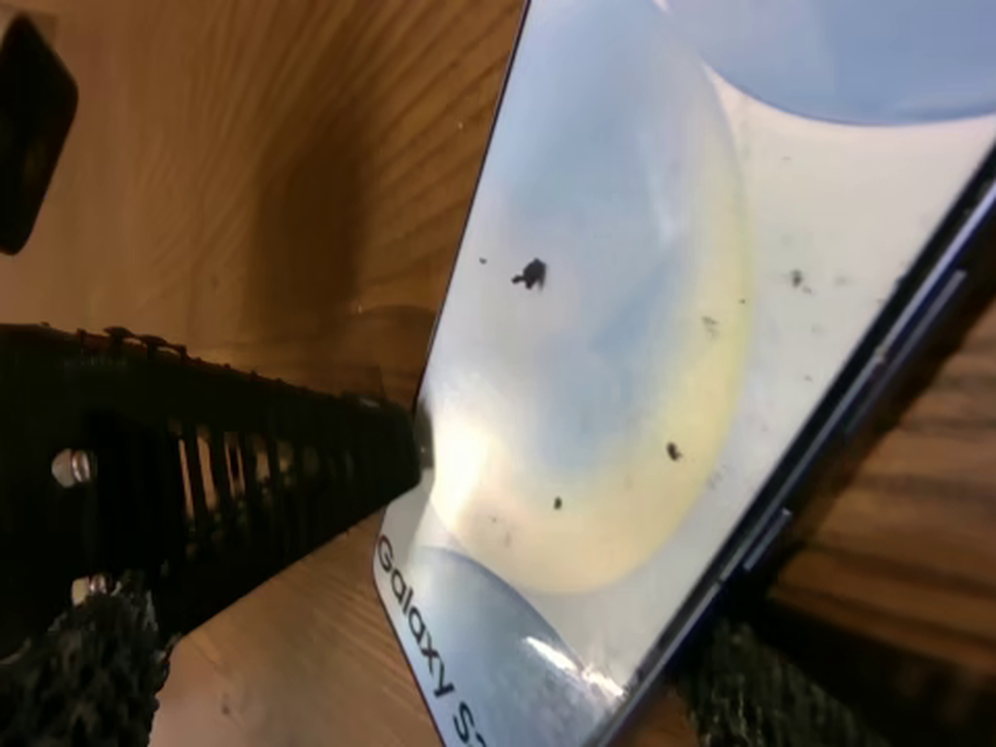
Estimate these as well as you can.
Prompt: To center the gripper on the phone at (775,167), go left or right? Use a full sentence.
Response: The side of the gripper that the phone at (775,167) is on is the right.

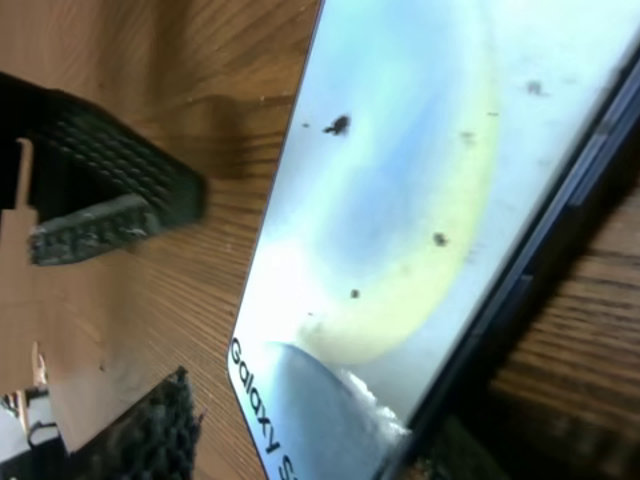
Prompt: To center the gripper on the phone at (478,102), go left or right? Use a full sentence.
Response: The side of the gripper that the phone at (478,102) is on is the right.

